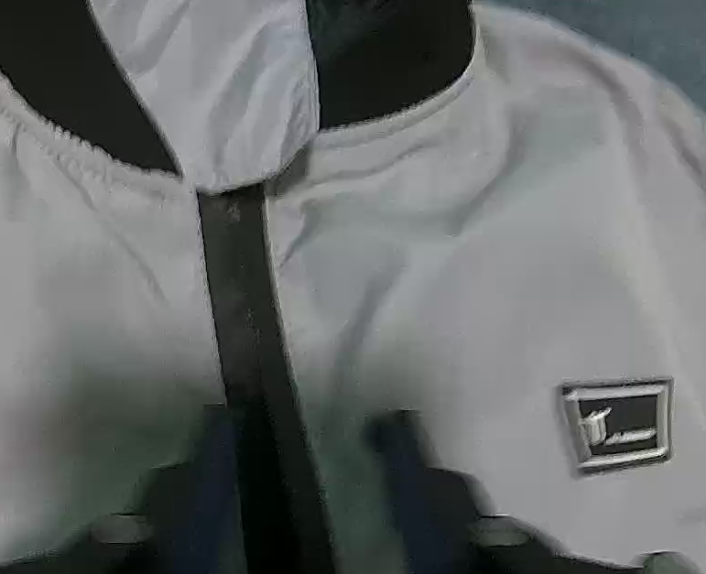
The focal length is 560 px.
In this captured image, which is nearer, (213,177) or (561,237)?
(213,177)

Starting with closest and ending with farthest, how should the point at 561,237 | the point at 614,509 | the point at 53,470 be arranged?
1. the point at 53,470
2. the point at 614,509
3. the point at 561,237

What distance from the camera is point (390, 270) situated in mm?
160

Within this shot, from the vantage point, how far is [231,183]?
0.509 feet

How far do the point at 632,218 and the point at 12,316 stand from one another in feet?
0.704

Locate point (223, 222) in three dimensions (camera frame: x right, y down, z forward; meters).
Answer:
(-0.035, -0.018, 0.149)

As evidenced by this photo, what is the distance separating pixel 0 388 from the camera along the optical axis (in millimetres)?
103

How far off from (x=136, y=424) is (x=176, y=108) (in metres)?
0.097

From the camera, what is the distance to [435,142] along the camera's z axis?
18.4 centimetres

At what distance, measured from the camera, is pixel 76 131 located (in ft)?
0.472

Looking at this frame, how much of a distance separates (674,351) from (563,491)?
3.04 inches

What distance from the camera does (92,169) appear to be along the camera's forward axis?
14.3cm

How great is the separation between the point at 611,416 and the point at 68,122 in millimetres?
189

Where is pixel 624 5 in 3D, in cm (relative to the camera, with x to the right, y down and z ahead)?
(21.6, -21.5, 36.1)

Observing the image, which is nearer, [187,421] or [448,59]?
[187,421]

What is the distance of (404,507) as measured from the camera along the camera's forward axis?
95mm

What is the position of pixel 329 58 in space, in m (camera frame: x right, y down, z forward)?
(-0.007, -0.076, 0.177)

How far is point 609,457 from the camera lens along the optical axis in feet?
0.516

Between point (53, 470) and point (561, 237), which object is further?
point (561, 237)

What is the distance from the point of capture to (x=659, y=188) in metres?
0.219

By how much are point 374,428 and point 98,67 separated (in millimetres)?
134

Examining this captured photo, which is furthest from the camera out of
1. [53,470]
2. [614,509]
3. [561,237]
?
[561,237]

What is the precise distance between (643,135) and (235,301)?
0.196 metres
